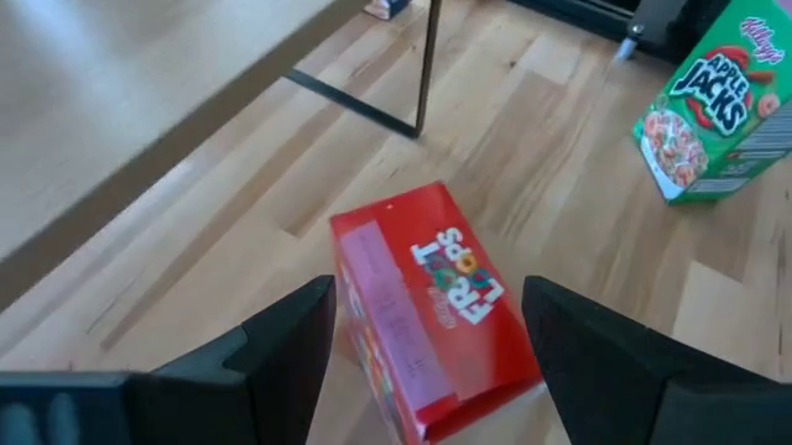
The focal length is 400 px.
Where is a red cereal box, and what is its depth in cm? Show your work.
Location: (427, 317)
Edges: (369, 205), (480, 417)
Span in the image = sqrt((480 - 369)**2 + (417 - 205)**2) = 239 px
Actual span ~ 6.9 cm
Depth = focal length * actual span / span in the image = 400 * 6.9 / 239 = 11.5 cm
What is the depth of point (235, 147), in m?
0.294
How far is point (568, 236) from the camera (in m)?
0.269
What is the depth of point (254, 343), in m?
0.066
